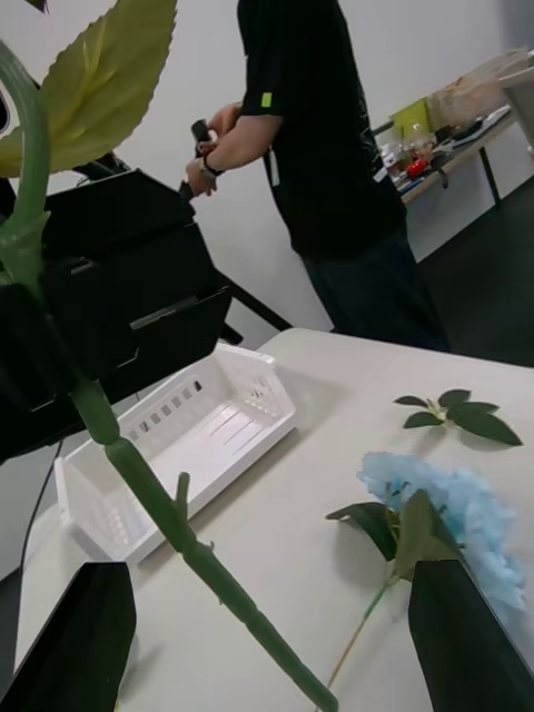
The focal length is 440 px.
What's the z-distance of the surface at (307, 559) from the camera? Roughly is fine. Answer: 47 centimetres
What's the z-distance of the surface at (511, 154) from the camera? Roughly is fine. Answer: 301 centimetres
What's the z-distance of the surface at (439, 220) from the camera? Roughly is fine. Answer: 287 centimetres
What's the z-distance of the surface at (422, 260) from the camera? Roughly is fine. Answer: 290 centimetres
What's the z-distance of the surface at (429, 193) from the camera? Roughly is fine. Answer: 279 centimetres
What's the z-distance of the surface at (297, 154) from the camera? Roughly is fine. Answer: 100 centimetres
